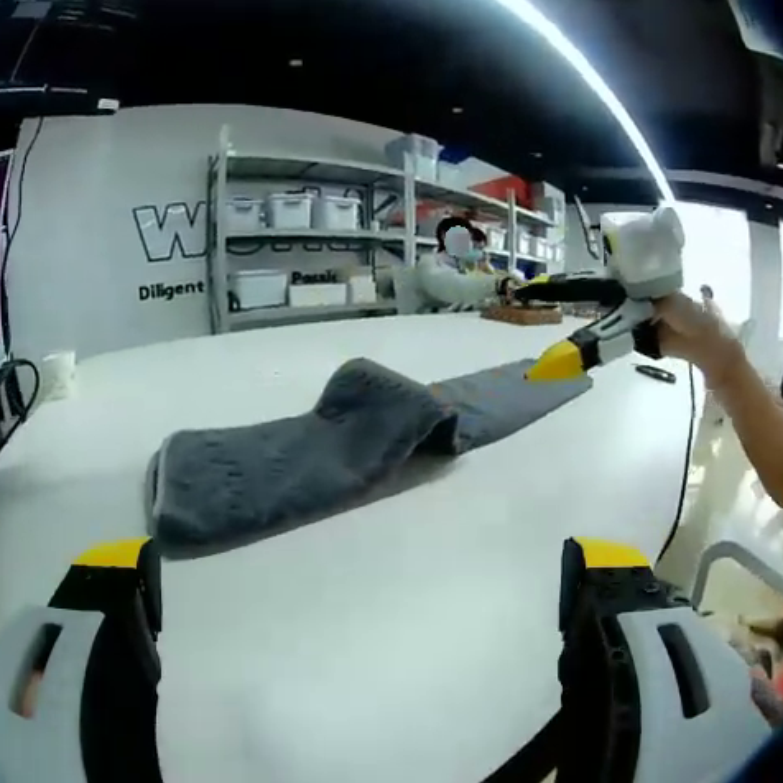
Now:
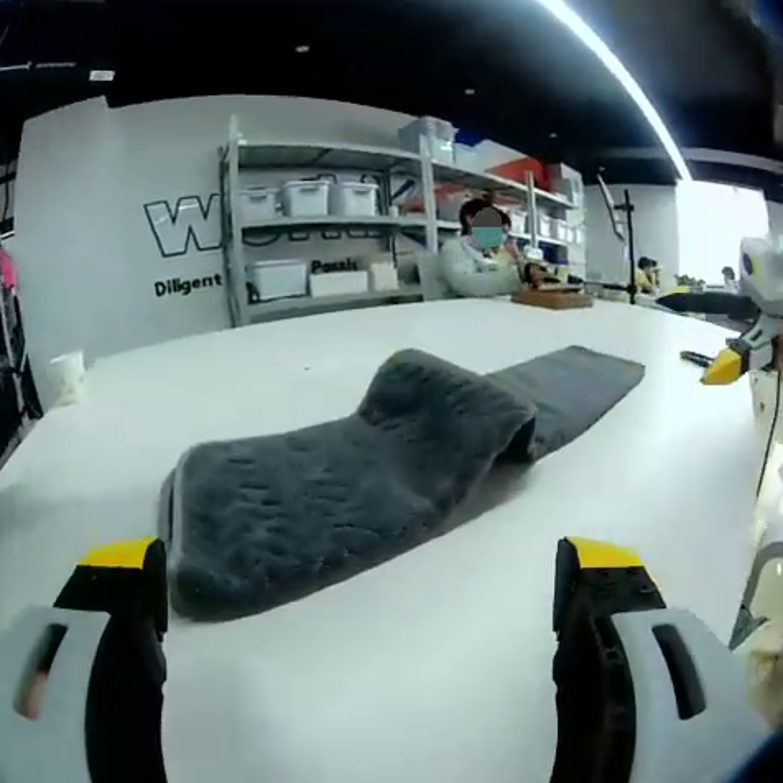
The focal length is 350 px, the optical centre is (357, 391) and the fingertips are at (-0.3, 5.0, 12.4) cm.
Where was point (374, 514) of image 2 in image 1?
[315, 484]
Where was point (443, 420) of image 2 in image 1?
[378, 415]
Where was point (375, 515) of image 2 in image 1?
[316, 485]
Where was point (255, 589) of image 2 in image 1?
[218, 534]
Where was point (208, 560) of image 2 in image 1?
[182, 513]
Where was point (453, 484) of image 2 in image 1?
[379, 465]
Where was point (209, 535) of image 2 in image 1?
[184, 496]
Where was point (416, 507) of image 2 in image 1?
[349, 481]
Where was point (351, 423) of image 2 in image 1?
[307, 418]
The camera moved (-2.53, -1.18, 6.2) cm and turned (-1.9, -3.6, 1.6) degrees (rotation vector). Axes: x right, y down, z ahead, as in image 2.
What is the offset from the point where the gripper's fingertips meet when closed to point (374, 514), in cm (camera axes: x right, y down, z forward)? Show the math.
Match in image 1: (315, 484)
Lens distortion: small
Corrected for the turn = (315, 484) rotated by (1.9, 3.6, -1.6) degrees = (340, 472)
Shift in y = 472 - 514 = -42 px
Pixels from centre = 472 - 391 = 81 px
Depth = (focal length * move down - pixels from centre * move ahead) / shift = (350 * (-1.18) - 81 * 6.2) / (-42) = (-413 - 502.2) / (-42) = -915.2 / (-42) = 21.8 cm
Right of the camera: about 1.1 cm
Down from the camera: about 8.0 cm
From the fingertips = (right, down, depth) - fingertips = (1.1, 8.0, 21.8) - (-0.3, 5.0, 12.4) = (1.4, 3.0, 9.4) cm
Would the fingertips close on that exact spot? no
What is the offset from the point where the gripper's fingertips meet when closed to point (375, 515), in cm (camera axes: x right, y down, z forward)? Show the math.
Match in image 1: (316, 485)
Lens distortion: small
Corrected for the turn = (316, 485) rotated by (1.9, 3.6, -1.6) degrees = (341, 473)
Shift in y = 473 - 515 = -42 px
Pixels from centre = 473 - 391 = 82 px
Depth = (focal length * move down - pixels from centre * move ahead) / shift = (350 * (-1.18) - 82 * 6.2) / (-42) = (-413 - 508.4) / (-42) = -921.4 / (-42) = 21.9 cm
Right of the camera: about 1.2 cm
Down from the camera: about 8.1 cm
From the fingertips = (right, down, depth) - fingertips = (1.2, 8.1, 21.9) - (-0.3, 5.0, 12.4) = (1.5, 3.1, 9.5) cm
Would the fingertips close on that exact spot? no
